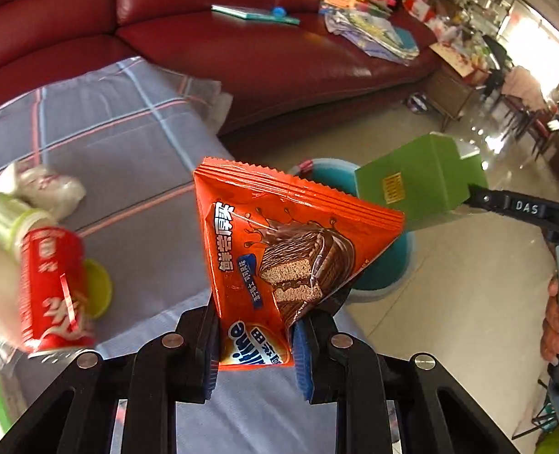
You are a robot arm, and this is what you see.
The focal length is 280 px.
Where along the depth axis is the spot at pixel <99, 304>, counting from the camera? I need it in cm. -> Depth: 18.7 cm.
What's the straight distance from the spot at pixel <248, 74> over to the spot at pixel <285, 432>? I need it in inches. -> About 26.2 in.
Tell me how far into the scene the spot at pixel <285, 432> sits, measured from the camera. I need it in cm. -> Depth: 18.1 cm.
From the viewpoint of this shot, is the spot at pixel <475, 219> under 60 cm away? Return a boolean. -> false
